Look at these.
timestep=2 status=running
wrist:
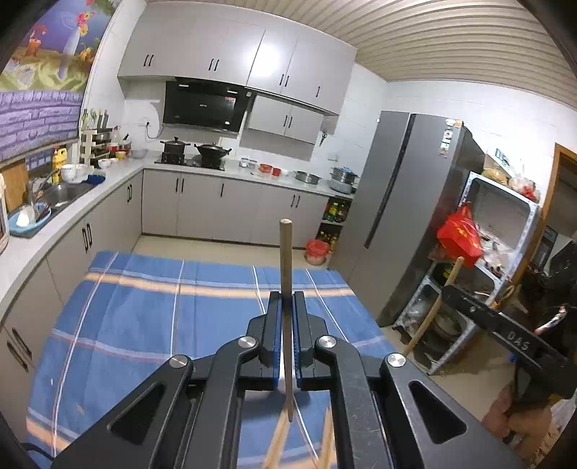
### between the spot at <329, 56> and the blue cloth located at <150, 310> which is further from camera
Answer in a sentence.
Of the spot at <329, 56> and the blue cloth located at <150, 310>, the one farther from the camera is the spot at <329, 56>.

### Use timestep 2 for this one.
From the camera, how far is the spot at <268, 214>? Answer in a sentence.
The spot at <268, 214> appears at a camera distance of 2.33 m.

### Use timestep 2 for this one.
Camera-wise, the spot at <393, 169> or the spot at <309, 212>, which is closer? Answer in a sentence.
Between the spot at <393, 169> and the spot at <309, 212>, the lens is nearest to the spot at <393, 169>.

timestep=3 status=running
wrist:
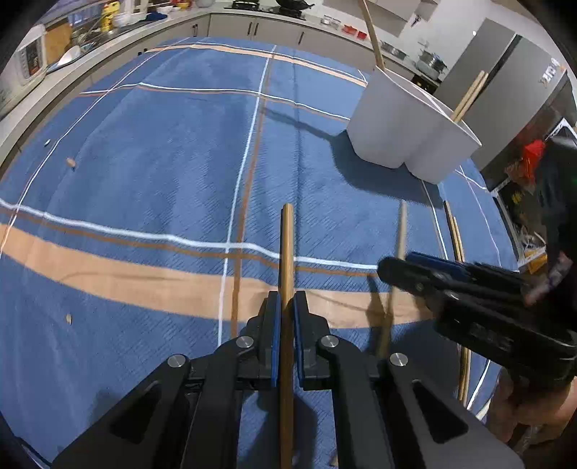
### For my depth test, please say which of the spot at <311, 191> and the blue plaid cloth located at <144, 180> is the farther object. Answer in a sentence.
In this photo, of the spot at <311, 191> and the blue plaid cloth located at <144, 180>, the more distant one is the spot at <311, 191>.

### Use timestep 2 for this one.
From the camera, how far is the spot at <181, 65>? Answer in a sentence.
The range from the camera to the spot at <181, 65> is 1.44 m.

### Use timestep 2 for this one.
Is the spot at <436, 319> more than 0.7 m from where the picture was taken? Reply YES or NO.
YES

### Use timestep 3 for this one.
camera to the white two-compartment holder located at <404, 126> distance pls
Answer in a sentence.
In camera coordinates, the white two-compartment holder located at <404, 126> has a depth of 0.17 m.

